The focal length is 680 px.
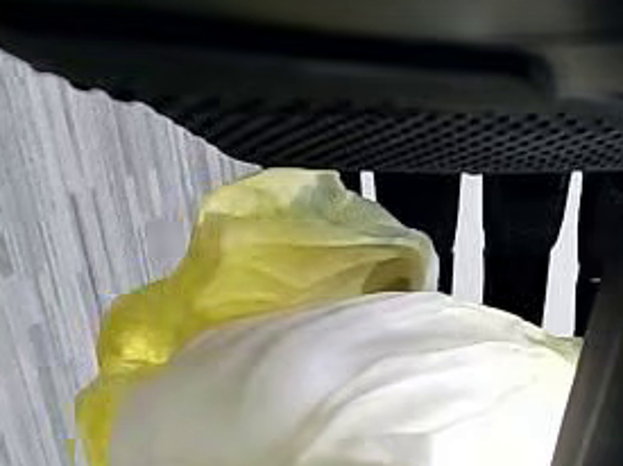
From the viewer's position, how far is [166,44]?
6.3cm

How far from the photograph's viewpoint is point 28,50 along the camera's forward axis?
0.224 ft

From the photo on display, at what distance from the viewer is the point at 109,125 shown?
1614 millimetres

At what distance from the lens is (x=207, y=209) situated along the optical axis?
0.131 meters

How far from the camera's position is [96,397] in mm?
123

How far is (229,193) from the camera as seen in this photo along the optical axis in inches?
5.05

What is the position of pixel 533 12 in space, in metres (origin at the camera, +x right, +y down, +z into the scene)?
(0.016, -0.016, 0.051)

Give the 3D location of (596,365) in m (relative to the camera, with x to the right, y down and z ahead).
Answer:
(0.025, 0.011, 0.057)

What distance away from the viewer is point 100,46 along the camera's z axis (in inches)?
2.56

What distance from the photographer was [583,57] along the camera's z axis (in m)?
0.054

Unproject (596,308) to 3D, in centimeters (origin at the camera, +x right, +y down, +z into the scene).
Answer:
(2.5, 0.6, 5.7)

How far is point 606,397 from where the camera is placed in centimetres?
5.6
